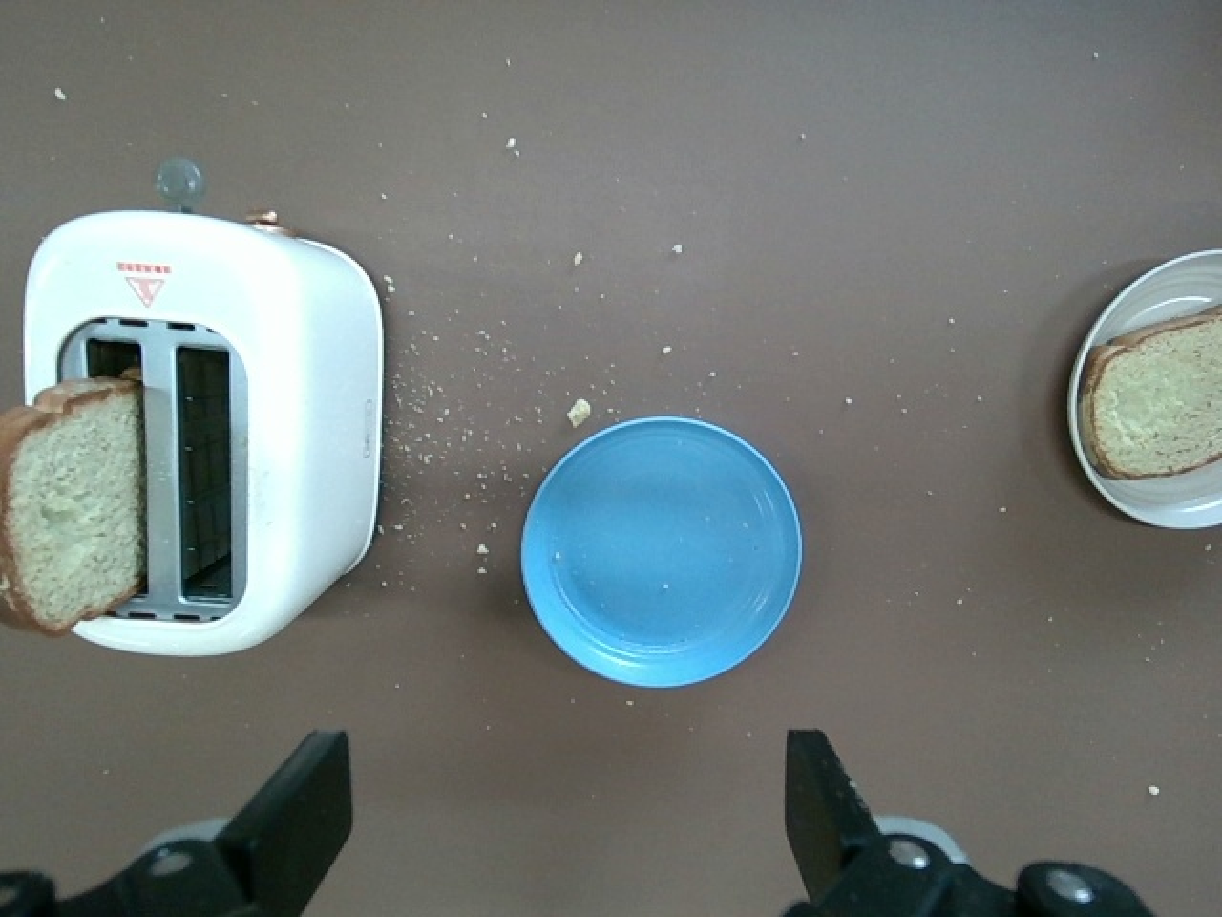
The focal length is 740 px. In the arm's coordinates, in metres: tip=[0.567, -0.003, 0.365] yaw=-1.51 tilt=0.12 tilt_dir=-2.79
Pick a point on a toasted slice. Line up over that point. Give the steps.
Toasted slice: at (73, 447)
Where the gripper would land: (584, 453)
Offset right in the picture ≈ -0.221 m
Offset up in the picture ≈ 0.042 m
Picture right, in the arm's axes = (cos(yaw), sin(yaw)) = (cos(-1.51), sin(-1.51)) = (0.061, -0.998)
Picture up, in the arm's axes = (-sin(yaw), cos(yaw)) = (0.998, 0.061)
Move = offset right × picture right + offset up × picture up = -0.221 × (0.061, -0.998) + 0.042 × (0.998, 0.061) = (0.028, 0.223) m
Goal = tip + move = (0.567, -0.003) + (0.028, 0.223) = (0.595, 0.220) m
Distance to move = √(0.028² + 0.223²) = 0.225 m
Lined up before moving (within 0.02 m)? 0.225 ≥ 0.02, so no
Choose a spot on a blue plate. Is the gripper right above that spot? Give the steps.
Blue plate: at (663, 533)
Where the gripper would land: (584, 453)
Offset right in the picture ≈ 0.055 m
Offset up in the picture ≈ -0.062 m
Picture right, in the arm's axes = (cos(yaw), sin(yaw)) = (cos(-1.51), sin(-1.51)) = (0.061, -0.998)
Picture up, in the arm's axes = (-sin(yaw), cos(yaw)) = (0.998, 0.061)
Move = offset right × picture right + offset up × picture up = 0.055 × (0.061, -0.998) + (-0.062) × (0.998, 0.061) = (-0.059, -0.059) m
Goal = tip + move = (0.567, -0.003) + (-0.059, -0.059) = (0.508, -0.062) m
Distance to move = √((-0.059)² + (-0.059)²) = 0.083 m
Lined up (within 0.02 m)? 0.083 ≥ 0.02, so no
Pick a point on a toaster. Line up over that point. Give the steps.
Toaster: at (249, 323)
Where the gripper would land: (584, 453)
Offset right in the picture ≈ -0.156 m
Offset up in the picture ≈ 0.094 m
Picture right, in the arm's axes = (cos(yaw), sin(yaw)) = (cos(-1.51), sin(-1.51)) = (0.061, -0.998)
Picture up, in the arm's axes = (-sin(yaw), cos(yaw)) = (0.998, 0.061)
Move = offset right × picture right + offset up × picture up = -0.156 × (0.061, -0.998) + 0.094 × (0.998, 0.061) = (0.084, 0.161) m
Goal = tip + move = (0.567, -0.003) + (0.084, 0.161) = (0.651, 0.158) m
Distance to move = √(0.084² + 0.161²) = 0.182 m
Lined up before moving (within 0.02 m)? 0.182 ≥ 0.02, so no
